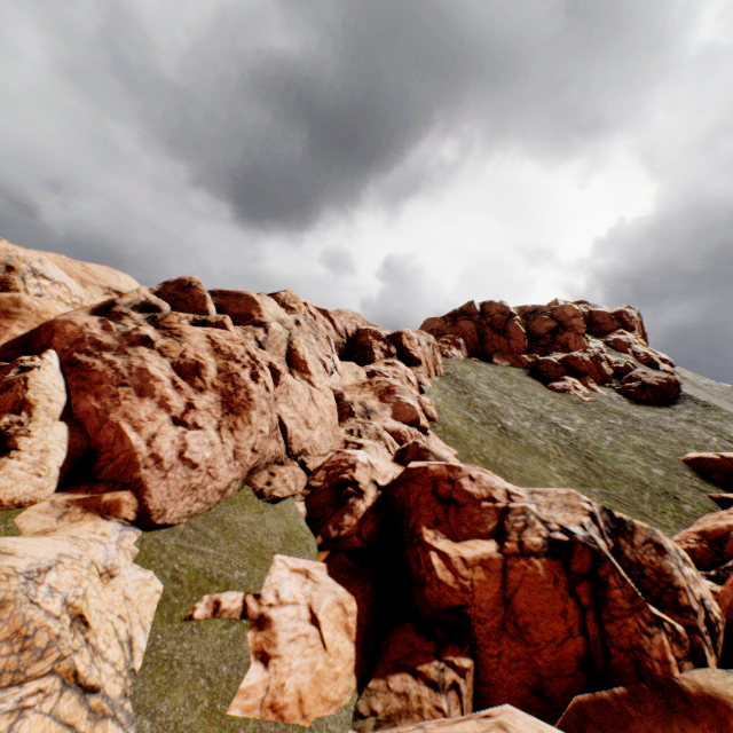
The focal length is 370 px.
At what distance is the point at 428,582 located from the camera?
414 inches

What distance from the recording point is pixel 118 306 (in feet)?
46.7

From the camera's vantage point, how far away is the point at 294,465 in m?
15.2

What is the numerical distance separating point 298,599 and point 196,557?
292cm

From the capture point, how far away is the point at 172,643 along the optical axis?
7887mm

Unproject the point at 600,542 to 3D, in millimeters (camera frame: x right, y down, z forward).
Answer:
(7404, 5558, 11586)

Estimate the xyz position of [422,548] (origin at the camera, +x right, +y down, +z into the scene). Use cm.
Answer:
(171, 559, 1129)

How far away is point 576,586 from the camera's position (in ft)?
34.6

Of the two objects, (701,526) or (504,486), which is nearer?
(504,486)

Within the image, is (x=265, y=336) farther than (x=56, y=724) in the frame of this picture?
Yes

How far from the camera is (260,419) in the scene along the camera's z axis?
1348cm

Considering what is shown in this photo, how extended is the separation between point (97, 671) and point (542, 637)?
10166 mm

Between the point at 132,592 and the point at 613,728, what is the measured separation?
1075cm

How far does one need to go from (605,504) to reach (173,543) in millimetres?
29753

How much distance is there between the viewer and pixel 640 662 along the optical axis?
9586 mm

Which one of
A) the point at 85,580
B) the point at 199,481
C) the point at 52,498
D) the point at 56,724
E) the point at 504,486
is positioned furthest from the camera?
the point at 504,486

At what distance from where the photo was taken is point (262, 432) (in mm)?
13391

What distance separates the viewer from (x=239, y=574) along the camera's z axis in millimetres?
9766

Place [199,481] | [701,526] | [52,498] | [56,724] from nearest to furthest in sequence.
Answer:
[56,724]
[52,498]
[199,481]
[701,526]

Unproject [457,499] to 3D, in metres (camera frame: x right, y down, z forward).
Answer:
(3.08, 4.52, 12.41)

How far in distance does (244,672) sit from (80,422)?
838cm

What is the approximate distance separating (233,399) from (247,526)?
4233mm

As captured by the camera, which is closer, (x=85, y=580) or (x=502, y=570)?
(x=85, y=580)
